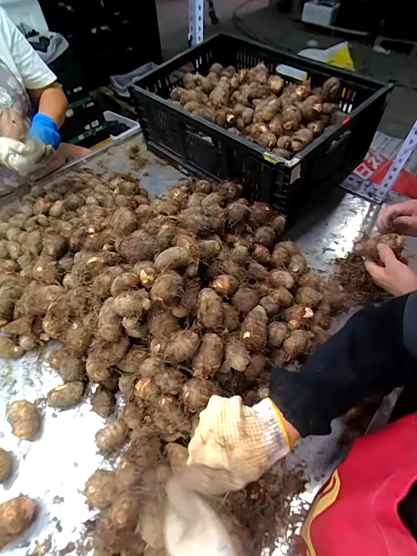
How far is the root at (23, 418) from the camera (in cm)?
52.3
